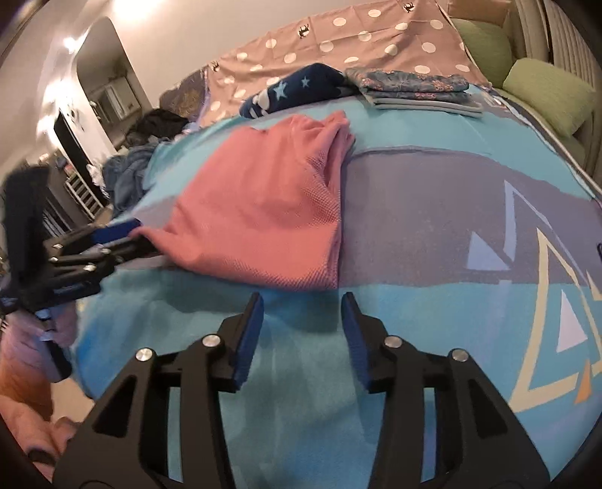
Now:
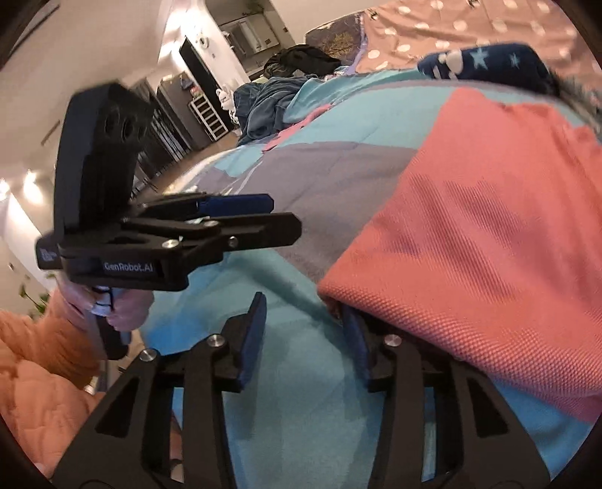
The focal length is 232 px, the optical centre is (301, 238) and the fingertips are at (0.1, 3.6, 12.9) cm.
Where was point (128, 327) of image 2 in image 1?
[68, 342]
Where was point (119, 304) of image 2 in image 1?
[59, 322]
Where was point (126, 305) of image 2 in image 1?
[64, 322]
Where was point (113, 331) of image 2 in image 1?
[59, 349]
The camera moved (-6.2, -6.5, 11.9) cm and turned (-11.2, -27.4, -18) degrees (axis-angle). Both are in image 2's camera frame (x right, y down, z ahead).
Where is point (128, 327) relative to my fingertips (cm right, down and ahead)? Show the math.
Match in image 1: (68, 342)
Lens distortion: too large to triangulate
Estimated depth ≈ 12.9 cm
Right of the camera ≈ -13.1 cm
Down from the camera ≈ 6.7 cm
Offset = (right, down, depth) - fingertips = (-13.1, 6.7, 12.9) - (0.1, 3.6, 12.9) = (-13.2, 3.1, 0.0) cm
Between the fingers? no
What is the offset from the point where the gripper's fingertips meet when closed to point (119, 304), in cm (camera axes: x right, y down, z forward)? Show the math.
Match in image 1: (59, 322)
Lens distortion: too large to triangulate
Estimated depth ≈ 12.0 cm
Right of the camera ≈ -12.7 cm
Down from the camera ≈ 4.6 cm
Offset = (right, down, depth) - fingertips = (-12.7, 4.6, 12.0) - (0.1, 3.6, 12.9) = (-12.8, 1.0, -0.9) cm
Between the fingers? no
